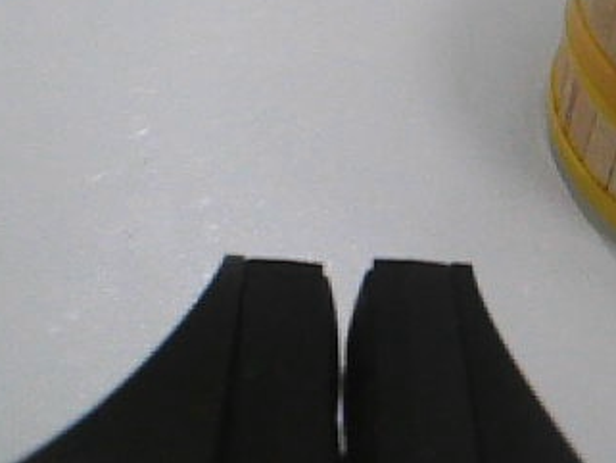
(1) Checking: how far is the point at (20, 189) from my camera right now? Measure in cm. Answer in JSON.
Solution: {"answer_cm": 45.5}
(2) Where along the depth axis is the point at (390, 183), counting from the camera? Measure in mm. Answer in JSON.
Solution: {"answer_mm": 451}
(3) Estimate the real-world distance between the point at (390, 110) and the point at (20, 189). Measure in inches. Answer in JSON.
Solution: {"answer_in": 7.3}
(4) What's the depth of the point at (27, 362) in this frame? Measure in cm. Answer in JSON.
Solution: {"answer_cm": 39.7}
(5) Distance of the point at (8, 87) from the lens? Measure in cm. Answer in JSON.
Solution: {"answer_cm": 50.0}
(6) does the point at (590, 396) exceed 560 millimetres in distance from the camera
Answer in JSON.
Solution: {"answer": false}
